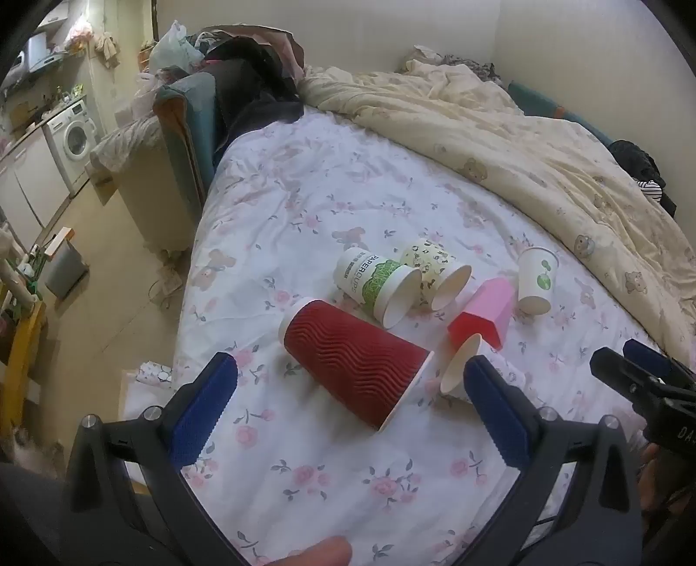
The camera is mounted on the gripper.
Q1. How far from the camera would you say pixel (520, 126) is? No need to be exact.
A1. Roughly 694 mm from the viewpoint.

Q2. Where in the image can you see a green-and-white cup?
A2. (376, 283)

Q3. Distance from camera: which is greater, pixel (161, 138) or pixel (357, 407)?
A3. Farther: pixel (161, 138)

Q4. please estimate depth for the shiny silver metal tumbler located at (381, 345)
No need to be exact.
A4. I don't see any shiny silver metal tumbler in this image.

